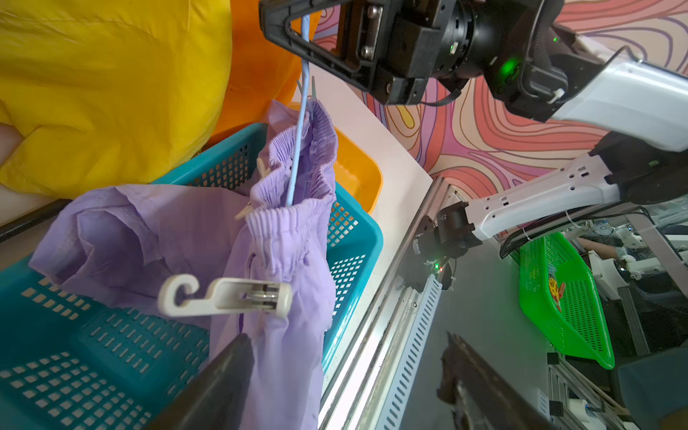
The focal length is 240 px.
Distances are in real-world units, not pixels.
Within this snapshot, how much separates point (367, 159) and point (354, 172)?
46mm

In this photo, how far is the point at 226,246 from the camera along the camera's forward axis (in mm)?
262

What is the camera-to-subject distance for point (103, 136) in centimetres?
27.3

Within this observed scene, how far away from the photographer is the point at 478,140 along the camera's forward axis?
2.202ft

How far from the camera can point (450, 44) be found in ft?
0.623

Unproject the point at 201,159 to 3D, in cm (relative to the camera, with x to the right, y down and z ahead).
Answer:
(-16.9, -5.7, 28.4)

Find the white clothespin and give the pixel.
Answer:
(224, 297)

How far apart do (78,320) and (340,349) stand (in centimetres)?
32.1

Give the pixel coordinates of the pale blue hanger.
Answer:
(297,149)

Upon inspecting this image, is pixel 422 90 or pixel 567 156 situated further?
pixel 567 156

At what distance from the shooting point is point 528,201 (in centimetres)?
38.9

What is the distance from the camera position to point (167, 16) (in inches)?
6.77

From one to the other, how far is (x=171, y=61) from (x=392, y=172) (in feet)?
1.773

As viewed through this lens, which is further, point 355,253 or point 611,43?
point 611,43

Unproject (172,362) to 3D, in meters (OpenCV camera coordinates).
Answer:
(-0.202, 0.166, 0.281)

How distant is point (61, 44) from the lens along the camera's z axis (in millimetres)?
188

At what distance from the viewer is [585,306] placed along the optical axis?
737mm

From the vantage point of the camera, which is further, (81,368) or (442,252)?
(442,252)

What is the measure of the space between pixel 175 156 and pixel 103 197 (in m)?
0.065
